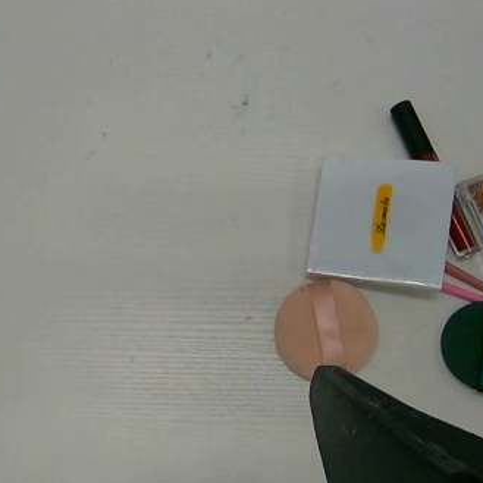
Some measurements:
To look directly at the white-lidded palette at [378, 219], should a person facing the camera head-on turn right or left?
left
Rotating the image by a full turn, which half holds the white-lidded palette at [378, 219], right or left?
right
